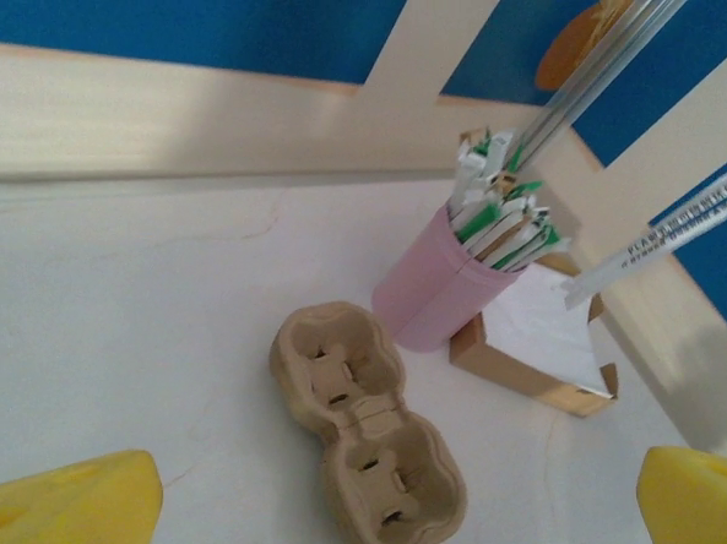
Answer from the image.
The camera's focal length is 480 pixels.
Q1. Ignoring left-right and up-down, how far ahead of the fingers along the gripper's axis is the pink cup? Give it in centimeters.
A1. ~36.3 centimetres

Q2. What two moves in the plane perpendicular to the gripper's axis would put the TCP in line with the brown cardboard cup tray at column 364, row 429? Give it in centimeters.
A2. left: 2.4 centimetres and down: 19.0 centimetres

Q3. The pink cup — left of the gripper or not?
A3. nope

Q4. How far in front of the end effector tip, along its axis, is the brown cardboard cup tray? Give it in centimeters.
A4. ~22.7 centimetres

